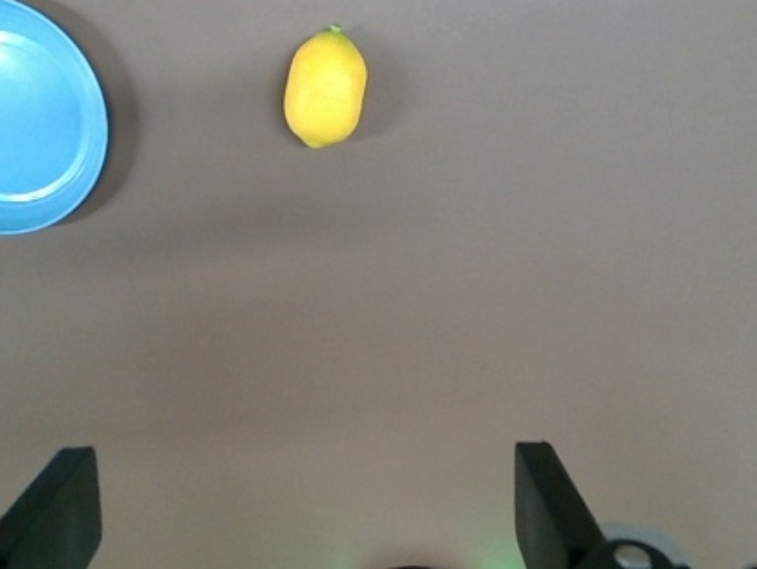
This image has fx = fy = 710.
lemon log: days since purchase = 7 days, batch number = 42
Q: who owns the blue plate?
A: The photo can't tell us who owns it.
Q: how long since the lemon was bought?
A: 7 days
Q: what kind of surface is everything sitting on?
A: It's a plain, smooth grey-brown surface.
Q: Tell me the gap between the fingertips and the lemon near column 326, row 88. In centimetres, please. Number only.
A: 38.0
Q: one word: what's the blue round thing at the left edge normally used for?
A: Eating
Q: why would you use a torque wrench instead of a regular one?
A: It lets you tighten a fastener to a specific torque so you don't over- or under-tighten it.
